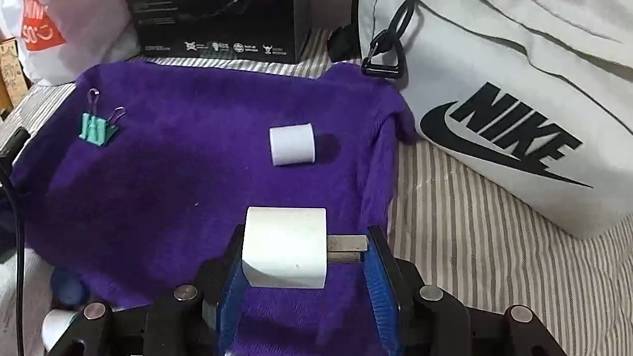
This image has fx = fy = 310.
> Does the clip fail to be farther from the lens than the white plug adapter?
Options: no | yes
no
> To get the clip sharp after focusing on the white plug adapter, would the focus have to move farther out?
Options: no | yes
yes
> Which side of the roll, right or left in the camera view, faces away from the clip?
Options: left | right
right
> Imagine a barrier running down the right edge of the frame. Which would be nearer to it sideways, the white plug adapter or the clip?
Options: the clip | the white plug adapter
the white plug adapter
> Compared with the spot now at the image centre, does the blue cap at pixel [70, 286] slip out of the picture later or earlier when the camera turns left?
Options: later | earlier
later
